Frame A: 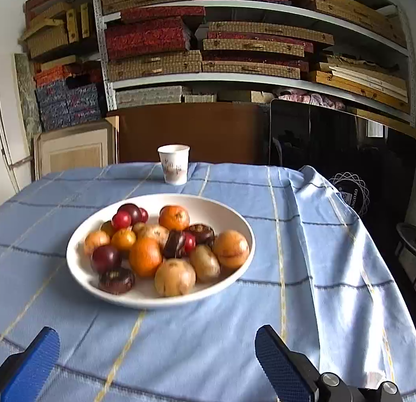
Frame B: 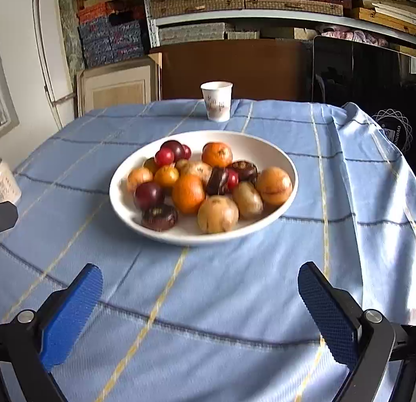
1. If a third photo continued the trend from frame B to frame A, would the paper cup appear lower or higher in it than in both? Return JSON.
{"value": "lower"}
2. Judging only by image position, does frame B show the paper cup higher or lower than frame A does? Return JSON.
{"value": "higher"}
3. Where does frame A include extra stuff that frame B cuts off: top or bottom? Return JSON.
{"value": "top"}
